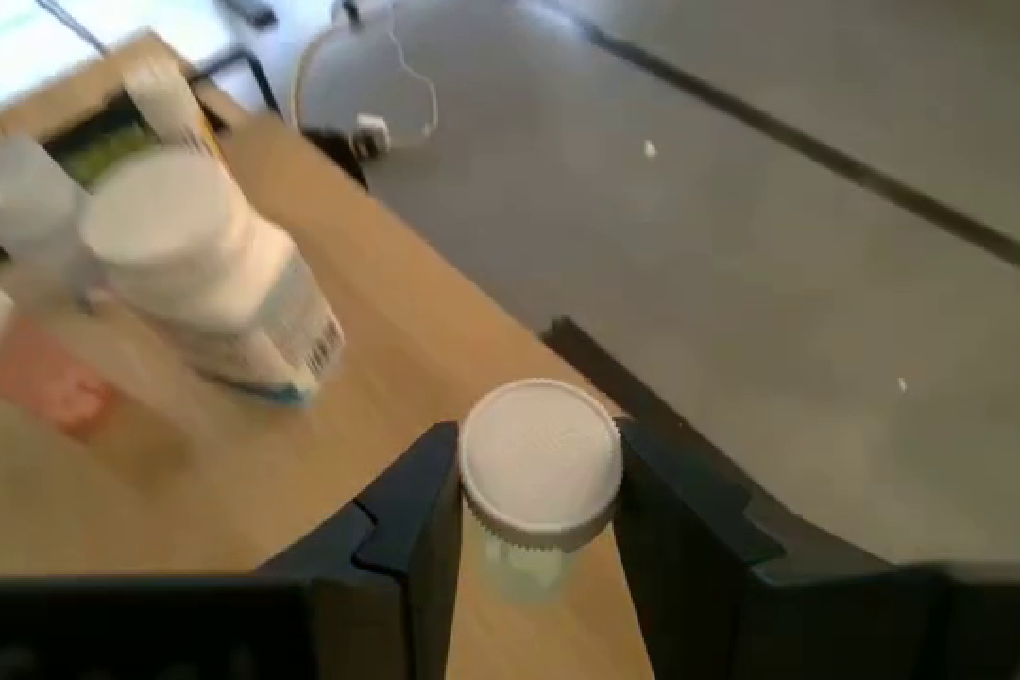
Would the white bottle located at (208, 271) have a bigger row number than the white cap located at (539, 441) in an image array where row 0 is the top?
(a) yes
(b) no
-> (b)
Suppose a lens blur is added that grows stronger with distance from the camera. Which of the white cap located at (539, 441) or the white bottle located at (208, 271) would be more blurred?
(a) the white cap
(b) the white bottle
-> (b)
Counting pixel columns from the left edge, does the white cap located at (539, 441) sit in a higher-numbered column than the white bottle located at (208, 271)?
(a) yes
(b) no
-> (a)
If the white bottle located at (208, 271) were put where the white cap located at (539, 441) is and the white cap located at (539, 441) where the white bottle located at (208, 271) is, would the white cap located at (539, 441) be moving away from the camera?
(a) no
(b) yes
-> (b)
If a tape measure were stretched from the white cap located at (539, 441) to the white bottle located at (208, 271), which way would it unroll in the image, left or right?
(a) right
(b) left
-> (b)
